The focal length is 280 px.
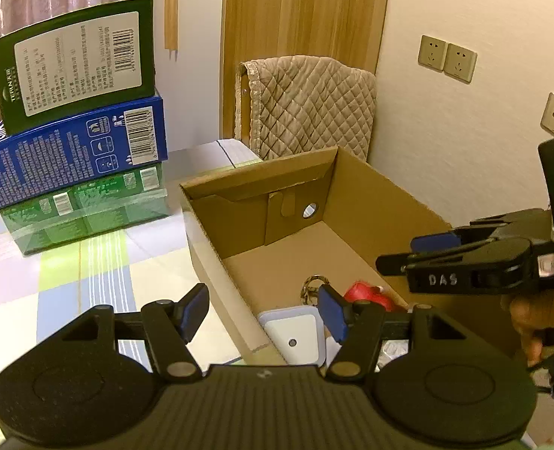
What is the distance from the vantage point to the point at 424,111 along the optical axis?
0.66 meters

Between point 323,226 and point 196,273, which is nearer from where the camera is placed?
point 196,273

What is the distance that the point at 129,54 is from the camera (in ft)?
0.78

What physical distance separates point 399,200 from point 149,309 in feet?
0.92

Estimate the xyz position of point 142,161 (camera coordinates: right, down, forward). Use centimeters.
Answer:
(-17.5, -8.3, 33.1)

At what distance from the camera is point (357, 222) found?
36.9 cm

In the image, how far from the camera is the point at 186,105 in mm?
788

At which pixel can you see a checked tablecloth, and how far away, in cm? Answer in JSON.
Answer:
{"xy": [83, 276], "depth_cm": 30.6}

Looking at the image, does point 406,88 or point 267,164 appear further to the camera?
point 406,88

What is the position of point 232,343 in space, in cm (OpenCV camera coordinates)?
(-4.6, 12.6, 27.5)

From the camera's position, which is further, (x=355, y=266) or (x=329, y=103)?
(x=329, y=103)

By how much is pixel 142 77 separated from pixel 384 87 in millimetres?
728

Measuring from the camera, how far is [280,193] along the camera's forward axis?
1.090ft

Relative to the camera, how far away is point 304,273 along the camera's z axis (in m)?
0.35

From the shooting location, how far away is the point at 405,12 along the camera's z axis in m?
0.56

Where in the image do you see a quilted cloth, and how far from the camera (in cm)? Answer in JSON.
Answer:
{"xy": [308, 99], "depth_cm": 60.3}

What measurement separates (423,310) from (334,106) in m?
0.66

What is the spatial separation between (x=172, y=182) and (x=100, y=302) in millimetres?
257

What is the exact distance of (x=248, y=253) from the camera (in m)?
0.37

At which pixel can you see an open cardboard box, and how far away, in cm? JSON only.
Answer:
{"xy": [365, 193], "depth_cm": 33.8}

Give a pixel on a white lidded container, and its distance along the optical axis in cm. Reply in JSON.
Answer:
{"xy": [293, 328], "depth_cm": 24.2}

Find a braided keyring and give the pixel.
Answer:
(312, 283)
